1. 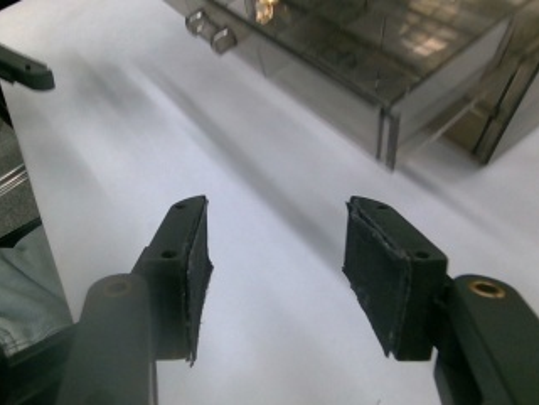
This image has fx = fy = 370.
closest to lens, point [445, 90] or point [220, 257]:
point [445, 90]
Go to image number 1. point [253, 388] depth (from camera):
17 centimetres
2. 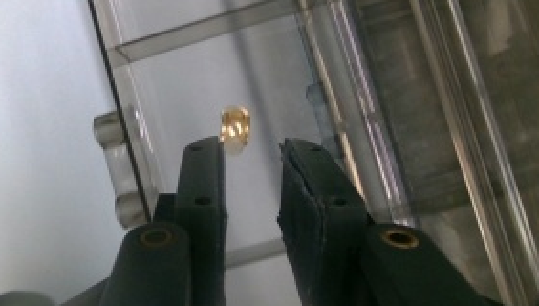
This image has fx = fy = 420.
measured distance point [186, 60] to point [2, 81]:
9 centimetres
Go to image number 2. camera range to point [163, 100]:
20 centimetres
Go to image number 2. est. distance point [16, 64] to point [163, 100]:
8 centimetres
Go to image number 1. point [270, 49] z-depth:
16 centimetres
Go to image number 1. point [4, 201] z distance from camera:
115 centimetres
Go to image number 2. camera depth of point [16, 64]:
19 centimetres
